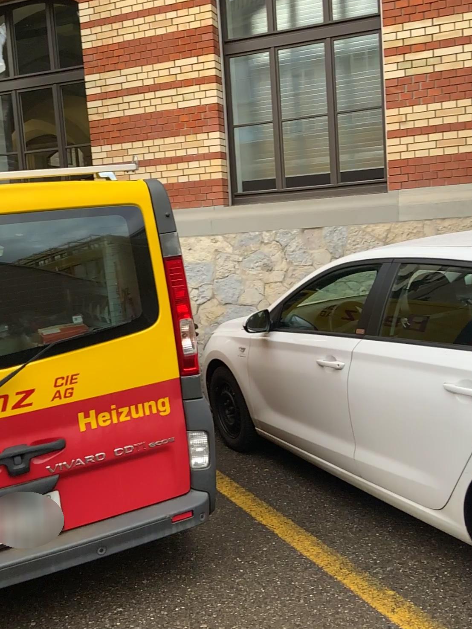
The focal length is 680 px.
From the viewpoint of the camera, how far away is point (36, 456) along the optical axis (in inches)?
111

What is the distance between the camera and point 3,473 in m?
2.76

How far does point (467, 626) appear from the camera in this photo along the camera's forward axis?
2689 millimetres

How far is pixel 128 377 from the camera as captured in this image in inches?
117

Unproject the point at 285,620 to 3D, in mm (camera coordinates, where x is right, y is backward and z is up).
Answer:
(196, -2799, -1225)

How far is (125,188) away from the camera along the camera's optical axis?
3.00 m

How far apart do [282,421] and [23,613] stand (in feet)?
6.05

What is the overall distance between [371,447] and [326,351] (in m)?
0.55

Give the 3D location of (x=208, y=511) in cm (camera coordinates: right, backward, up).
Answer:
(-15, -372, -106)

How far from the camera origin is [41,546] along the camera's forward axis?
2795 millimetres

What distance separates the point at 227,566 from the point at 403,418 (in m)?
1.08

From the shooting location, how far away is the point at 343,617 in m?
2.80

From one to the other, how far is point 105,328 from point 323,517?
1638mm

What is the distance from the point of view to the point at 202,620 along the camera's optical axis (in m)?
2.84

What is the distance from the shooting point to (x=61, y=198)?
2848 millimetres

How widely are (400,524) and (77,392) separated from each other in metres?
1.79

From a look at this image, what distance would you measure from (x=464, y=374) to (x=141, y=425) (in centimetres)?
138

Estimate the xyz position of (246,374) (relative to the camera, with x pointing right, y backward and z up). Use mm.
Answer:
(69, -4437, -384)
